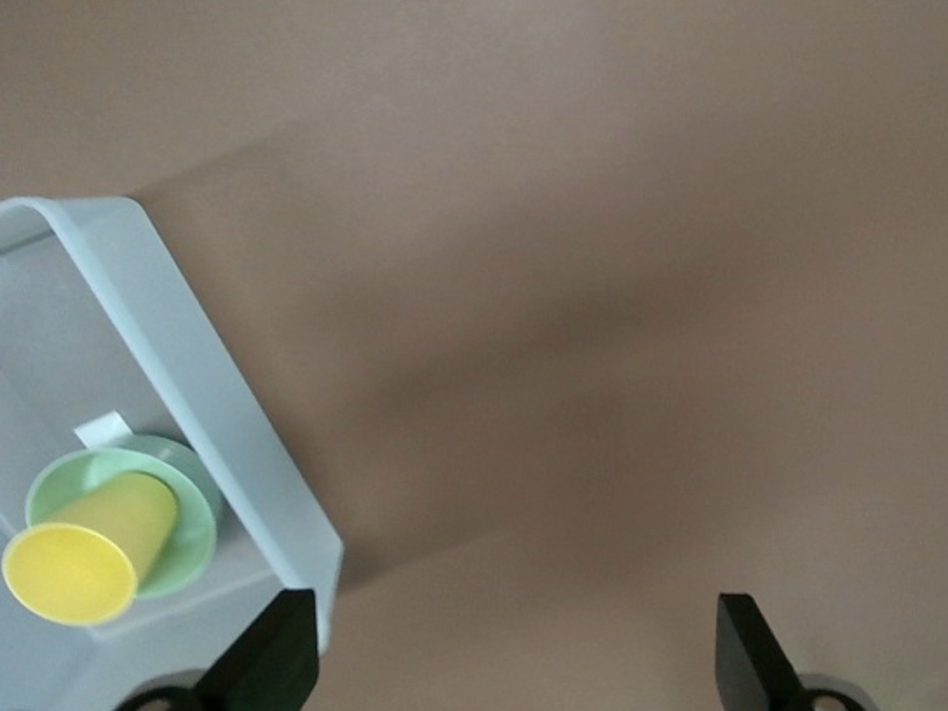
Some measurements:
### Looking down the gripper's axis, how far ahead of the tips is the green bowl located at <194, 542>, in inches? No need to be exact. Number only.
13

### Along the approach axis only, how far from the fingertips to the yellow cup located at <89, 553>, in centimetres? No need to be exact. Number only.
25

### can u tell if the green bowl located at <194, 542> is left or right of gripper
left

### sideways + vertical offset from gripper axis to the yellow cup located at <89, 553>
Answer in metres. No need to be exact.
left by 0.29 and down by 0.09

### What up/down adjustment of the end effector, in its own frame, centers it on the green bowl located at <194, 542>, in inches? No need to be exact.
down by 4

